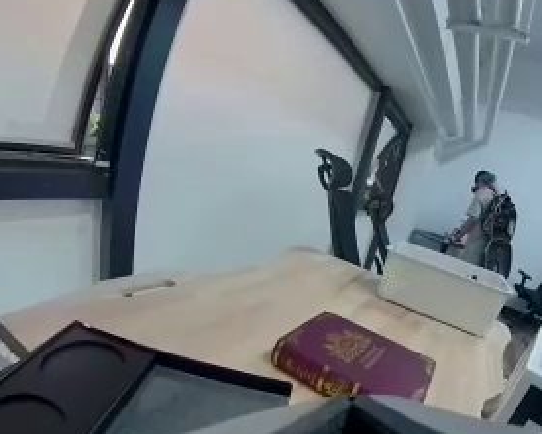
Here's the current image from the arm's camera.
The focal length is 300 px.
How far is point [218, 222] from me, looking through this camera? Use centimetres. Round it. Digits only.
125
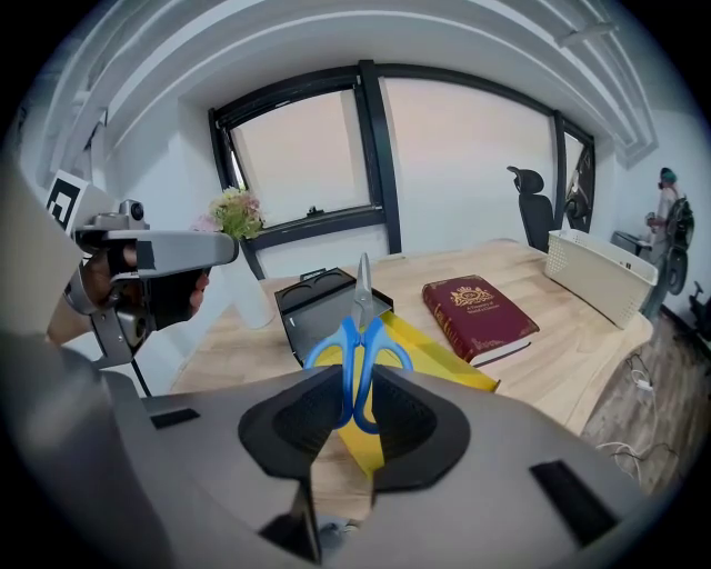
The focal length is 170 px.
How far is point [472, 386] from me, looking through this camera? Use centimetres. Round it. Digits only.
20
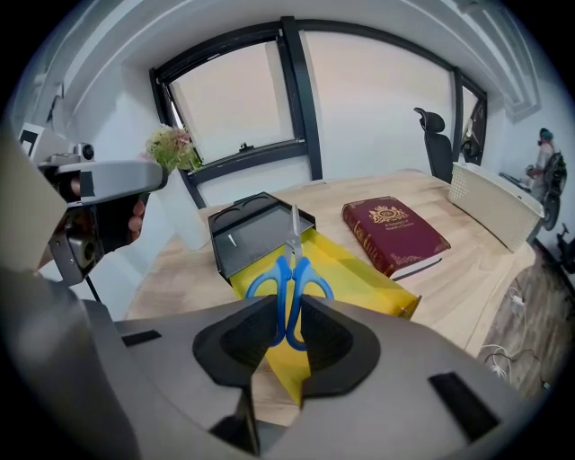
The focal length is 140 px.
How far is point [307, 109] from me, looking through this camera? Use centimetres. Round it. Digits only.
65
